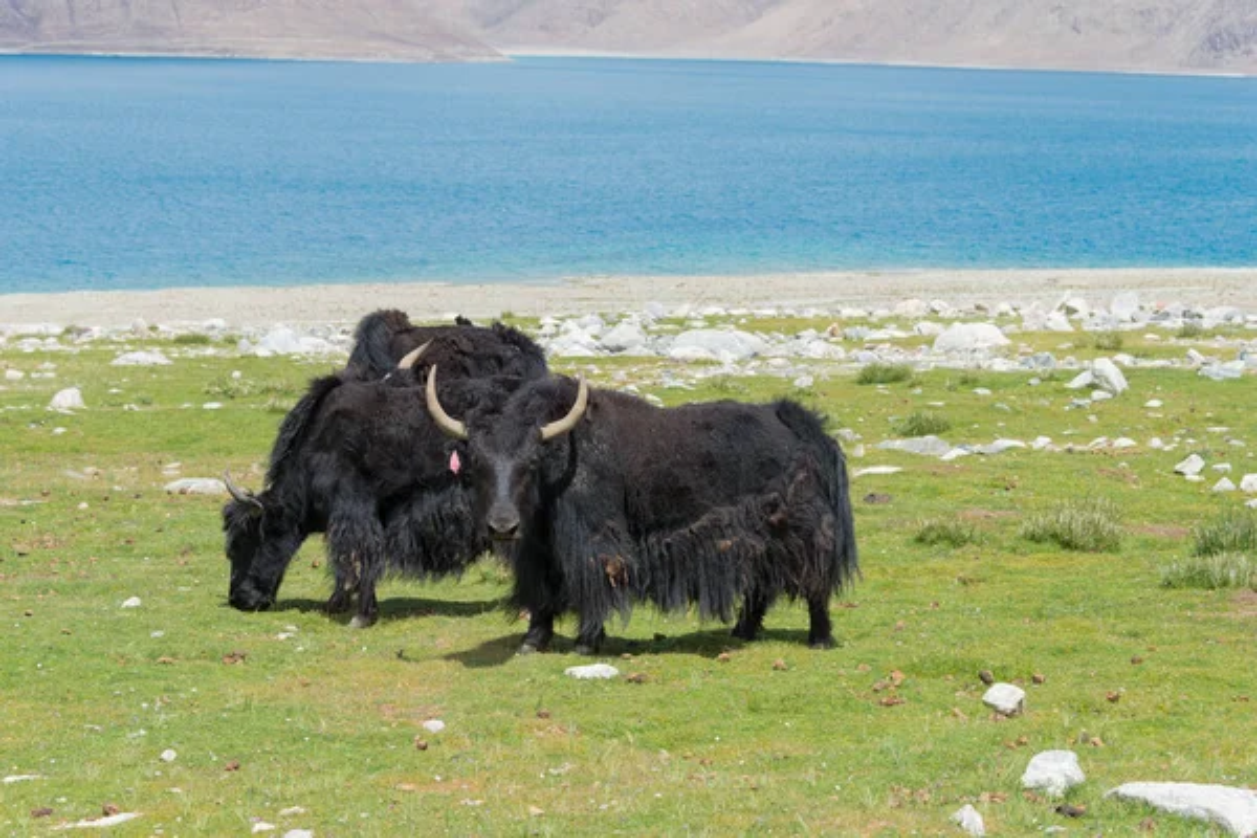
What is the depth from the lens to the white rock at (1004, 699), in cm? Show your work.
Edges: (981, 698), (1025, 698)
Real size across the line of sight: about 20.5 cm
Size in pixels = 1025 - 981 = 44 px
Focal length: about 1760 px
Distance from the camera = focal length * real size / size in pixels = 1760 * 20.5 / 44 = 820.0 cm
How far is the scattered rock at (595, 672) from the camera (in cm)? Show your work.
Edges: (564, 672), (619, 671)
Real size across the line of sight: about 28.1 cm
Size in pixels = sqrt((619 - 564)^2 + (672 - 671)^2) = 55 px
Distance from the camera = focal length * real size / size in pixels = 1760 * 28.1 / 55 = 899.2 cm
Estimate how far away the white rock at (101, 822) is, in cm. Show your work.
Edges: (54, 830), (140, 814)
Real size across the line of sight: about 32.9 cm
Size in pixels = sqrt((140 - 54)^2 + (830 - 814)^2) = 87 px
Distance from the camera = focal length * real size / size in pixels = 1760 * 32.9 / 87 = 665.6 cm
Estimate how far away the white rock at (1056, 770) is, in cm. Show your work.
Edges: (1020, 777), (1085, 777)
Real size across the line of sight: about 25.1 cm
Size in pixels = 1085 - 1020 = 65 px
Distance from the camera = focal length * real size / size in pixels = 1760 * 25.1 / 65 = 679.6 cm
